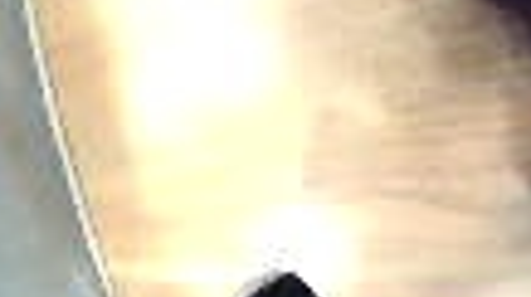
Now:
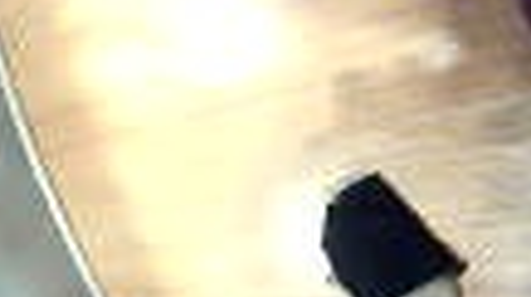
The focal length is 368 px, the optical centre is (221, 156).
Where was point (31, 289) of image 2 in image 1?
[26, 193]
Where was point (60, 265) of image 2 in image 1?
[55, 179]
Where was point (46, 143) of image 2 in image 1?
[57, 69]
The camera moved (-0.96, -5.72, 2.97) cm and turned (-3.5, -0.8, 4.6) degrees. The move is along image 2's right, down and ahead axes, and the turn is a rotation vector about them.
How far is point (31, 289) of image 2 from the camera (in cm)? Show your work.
Same point in image 1: (26, 193)
Lens distortion: too large to triangulate
Estimated depth ≈ 19.1 cm
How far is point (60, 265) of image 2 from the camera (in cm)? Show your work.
Same point in image 1: (55, 179)
Lens distortion: too large to triangulate
Estimated depth ≈ 21.1 cm
